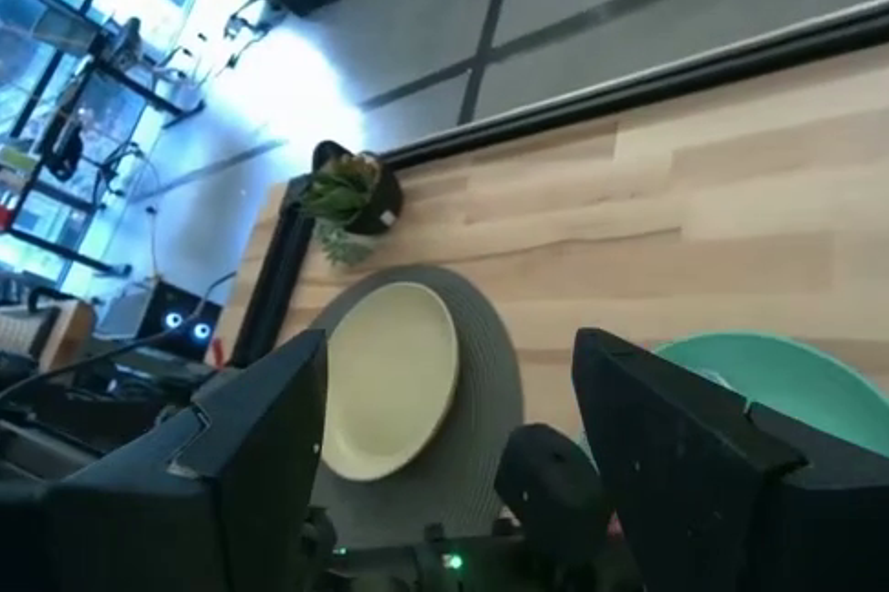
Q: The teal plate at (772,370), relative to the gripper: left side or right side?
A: Right
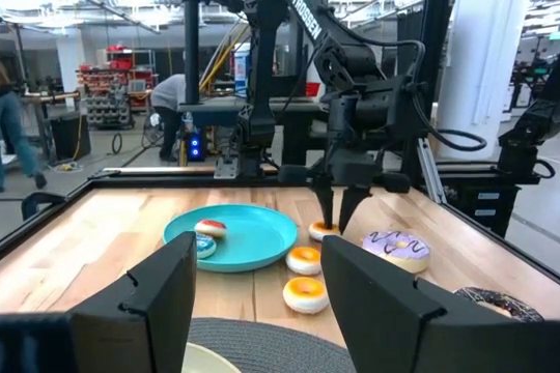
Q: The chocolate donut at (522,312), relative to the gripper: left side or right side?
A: Right
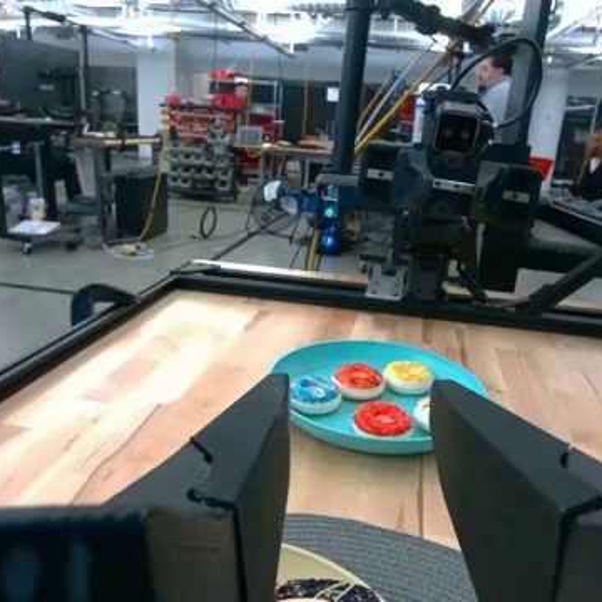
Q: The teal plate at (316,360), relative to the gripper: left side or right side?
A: Left
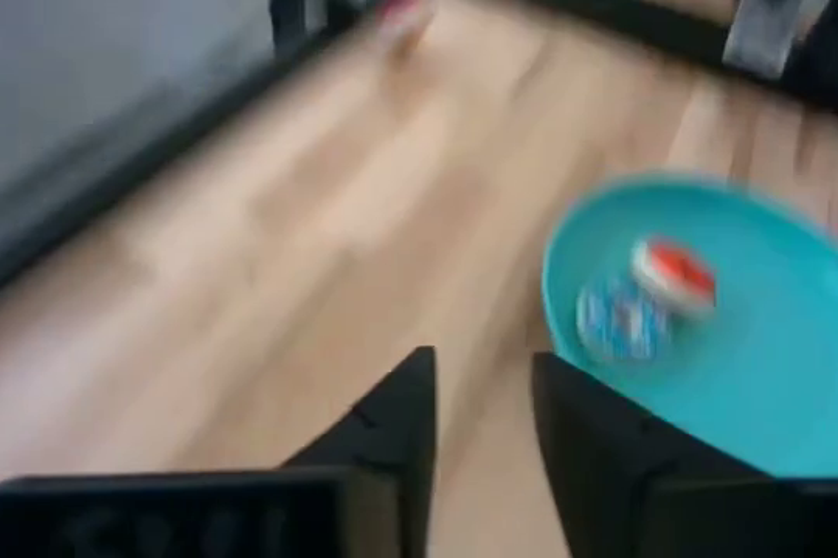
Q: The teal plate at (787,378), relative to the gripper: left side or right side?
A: Right
